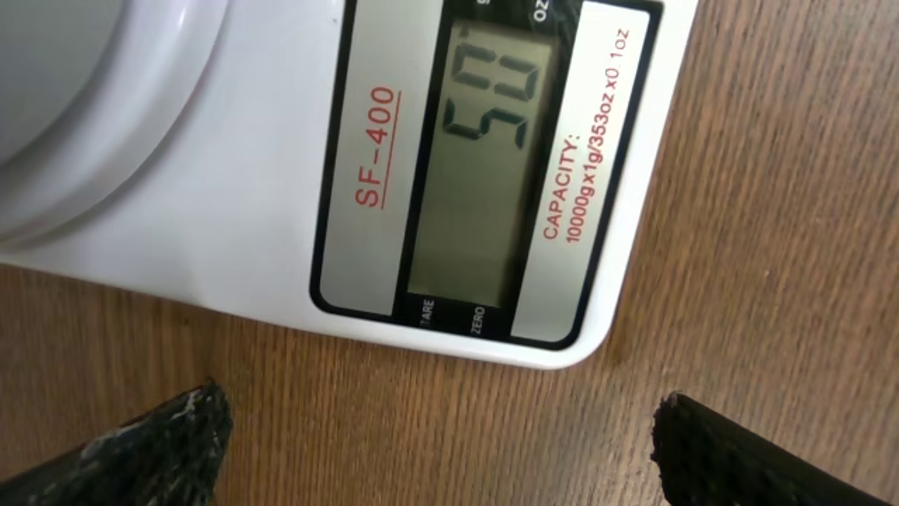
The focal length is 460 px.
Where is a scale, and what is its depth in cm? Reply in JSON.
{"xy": [423, 226], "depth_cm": 9.0}
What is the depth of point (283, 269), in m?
0.091
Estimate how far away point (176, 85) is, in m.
0.077
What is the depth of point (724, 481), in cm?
7.6
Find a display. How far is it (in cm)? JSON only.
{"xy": [497, 69], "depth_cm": 8.4}
